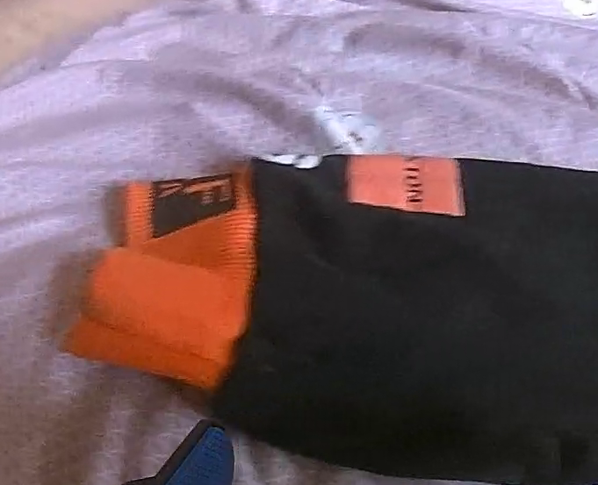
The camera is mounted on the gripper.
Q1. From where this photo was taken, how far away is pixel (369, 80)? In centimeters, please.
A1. 24.8

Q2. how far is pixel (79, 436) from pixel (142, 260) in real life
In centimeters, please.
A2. 5.3

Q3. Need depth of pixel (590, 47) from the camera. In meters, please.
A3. 0.266

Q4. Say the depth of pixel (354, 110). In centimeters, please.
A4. 23.2

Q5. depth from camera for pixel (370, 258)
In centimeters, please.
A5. 17.0

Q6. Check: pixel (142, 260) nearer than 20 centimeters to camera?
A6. Yes.

